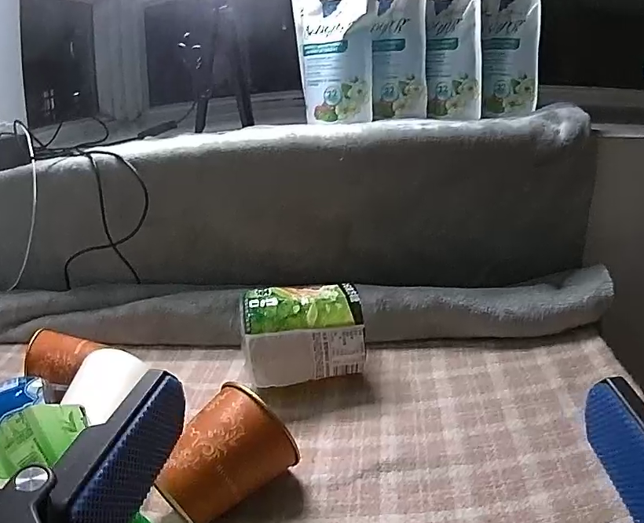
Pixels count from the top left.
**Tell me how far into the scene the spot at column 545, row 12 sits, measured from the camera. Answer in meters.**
approximately 1.039 m

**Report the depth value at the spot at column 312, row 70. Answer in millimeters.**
approximately 545 mm

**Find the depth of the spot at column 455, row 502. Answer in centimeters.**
approximately 27.1 cm

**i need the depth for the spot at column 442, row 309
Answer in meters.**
approximately 0.432 m

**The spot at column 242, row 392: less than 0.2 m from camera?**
no

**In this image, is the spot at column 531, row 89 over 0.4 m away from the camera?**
yes

